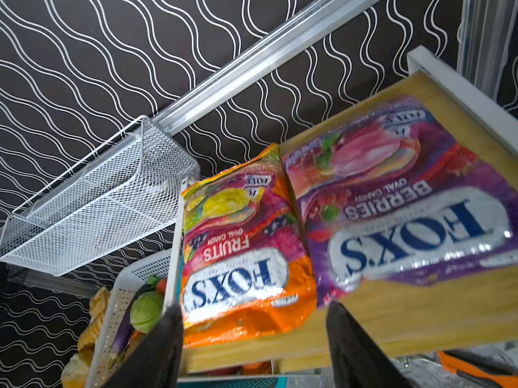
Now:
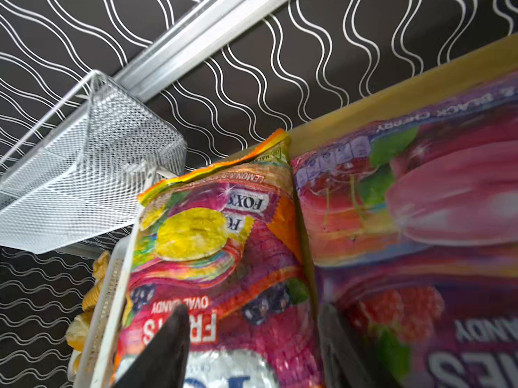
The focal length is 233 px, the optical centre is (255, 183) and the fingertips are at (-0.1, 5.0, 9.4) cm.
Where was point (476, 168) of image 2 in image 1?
[361, 144]
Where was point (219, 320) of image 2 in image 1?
[250, 237]
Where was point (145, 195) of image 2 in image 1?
[186, 192]
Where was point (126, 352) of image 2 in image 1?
[192, 271]
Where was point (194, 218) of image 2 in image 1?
[227, 193]
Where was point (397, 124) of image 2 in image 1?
[333, 131]
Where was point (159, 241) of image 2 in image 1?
[205, 210]
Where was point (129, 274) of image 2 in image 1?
[184, 236]
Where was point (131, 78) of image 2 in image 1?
[165, 120]
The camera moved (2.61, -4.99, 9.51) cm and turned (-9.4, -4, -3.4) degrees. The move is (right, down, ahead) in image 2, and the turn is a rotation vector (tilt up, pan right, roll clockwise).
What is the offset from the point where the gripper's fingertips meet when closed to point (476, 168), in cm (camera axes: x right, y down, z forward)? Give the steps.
In image 1: (361, 144)
Lens distortion: small
Corrected for the turn = (361, 144) rotated by (9.4, 4, 3.4) degrees = (390, 109)
Parallax in x = 390 − 476 = -86 px
Pixels from centre = 390 − 255 = 135 px
Depth = (focal length × move right − pixels from centre × move ahead) ÷ parallax = (233 × 2.61 − 135 × 9.51) ÷ (-86) = (608.13 − 1283.85) ÷ (-86) = -675.72 ÷ (-86) = 7.9 cm
Right of the camera = (x − centre x) × depth ÷ focal length = (476 − 255) × 7.9 ÷ 233 = 7.5 cm
Down from the camera = (y − centre y) × depth ÷ focal length = (168 − 183) × 7.9 ÷ 233 = -0.5 cm
From the fingertips = (right, down, depth) − fingertips = (7.5, -0.5, 7.9) − (-0.1, 5.0, 9.4) = (7.6, -5.5, -1.5) cm
Between the fingers? no
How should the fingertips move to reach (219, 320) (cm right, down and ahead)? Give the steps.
In image 1: (250, 237)
Lens distortion: small
Corrected for the turn = (250, 237) rotated by (9.4, 4, 3.4) degrees = (264, 198)
Parallax in y = 198 − 320 = -122 px
Pixels from centre = 198 − 183 = 15 px
Depth = (focal length × move down − pixels from centre × move ahead) ÷ parallax = (233 × (-4.99) − 15 × 9.51) ÷ (-122) = (-1162.67 − 142.65) ÷ (-122) = -1305.32 ÷ (-122) = 10.7 cm
Right of the camera ≈ -1.6 cm
Down from the camera ≈ 5.9 cm
From the fingertips = (right, down, depth) − fingertips = (-1.6, 5.9, 10.7) − (-0.1, 5.0, 9.4) = (-1.5, 0.9, 1.3) cm
Between the fingers? maybe
